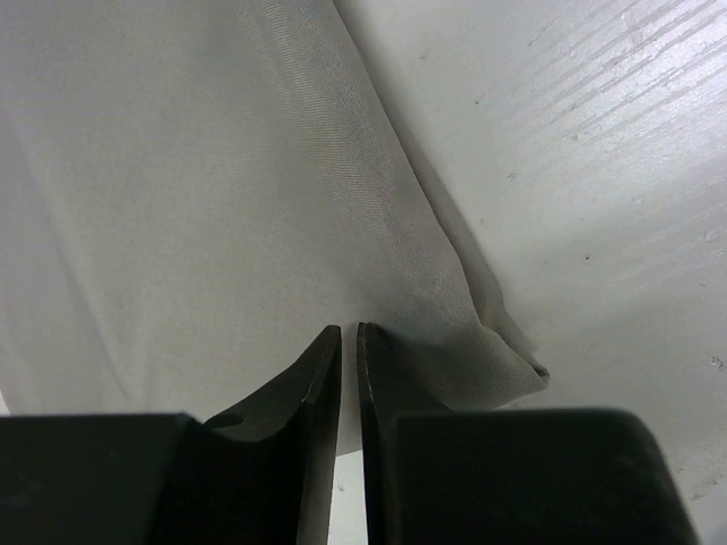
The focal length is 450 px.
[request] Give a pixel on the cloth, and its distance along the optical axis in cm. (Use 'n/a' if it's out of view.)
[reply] column 206, row 170, 19.6cm
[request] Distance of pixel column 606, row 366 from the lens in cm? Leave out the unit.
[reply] 11.9
